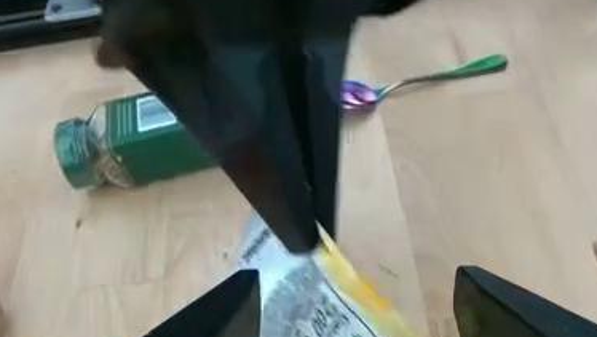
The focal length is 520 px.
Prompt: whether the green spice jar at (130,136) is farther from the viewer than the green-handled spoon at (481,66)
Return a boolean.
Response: false

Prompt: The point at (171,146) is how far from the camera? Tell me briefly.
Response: Approximately 31.0 cm.

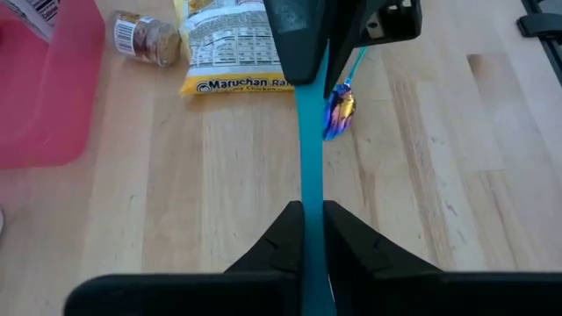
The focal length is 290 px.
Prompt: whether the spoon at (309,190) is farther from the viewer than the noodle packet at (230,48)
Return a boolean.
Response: false

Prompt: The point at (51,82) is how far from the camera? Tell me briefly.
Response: Approximately 20.8 cm.

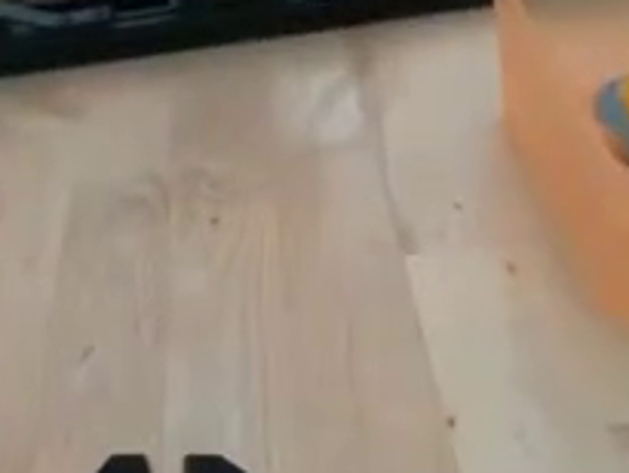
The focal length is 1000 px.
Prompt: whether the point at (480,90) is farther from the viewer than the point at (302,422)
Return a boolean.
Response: true

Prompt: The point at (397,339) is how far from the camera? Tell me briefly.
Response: Approximately 37.4 cm.

